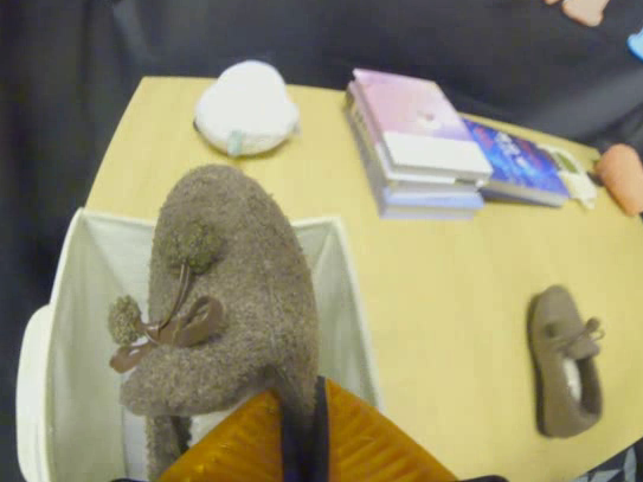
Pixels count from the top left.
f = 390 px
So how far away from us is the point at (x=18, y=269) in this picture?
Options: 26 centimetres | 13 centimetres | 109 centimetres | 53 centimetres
53 centimetres
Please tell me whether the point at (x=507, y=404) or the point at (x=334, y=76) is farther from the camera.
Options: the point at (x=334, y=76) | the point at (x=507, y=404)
the point at (x=334, y=76)
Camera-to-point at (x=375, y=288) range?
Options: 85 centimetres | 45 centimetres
45 centimetres
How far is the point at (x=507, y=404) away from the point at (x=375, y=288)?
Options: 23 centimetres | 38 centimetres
23 centimetres
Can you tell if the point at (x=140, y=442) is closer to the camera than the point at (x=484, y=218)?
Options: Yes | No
Yes
